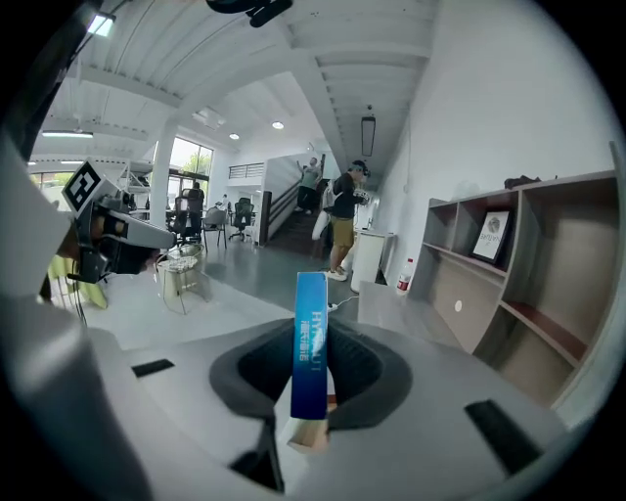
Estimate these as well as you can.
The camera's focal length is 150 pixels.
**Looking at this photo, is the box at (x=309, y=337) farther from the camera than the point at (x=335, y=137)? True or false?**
False.

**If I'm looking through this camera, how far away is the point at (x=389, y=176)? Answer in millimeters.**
The point at (x=389, y=176) sits about 2745 mm away.

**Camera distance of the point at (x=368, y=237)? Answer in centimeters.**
Approximately 155.8 cm.

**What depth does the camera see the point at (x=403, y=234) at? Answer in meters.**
The depth is 1.517 m.

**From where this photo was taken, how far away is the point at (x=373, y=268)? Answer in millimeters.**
1601 mm.

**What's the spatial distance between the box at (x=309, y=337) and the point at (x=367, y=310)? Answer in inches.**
About 24.8 in.

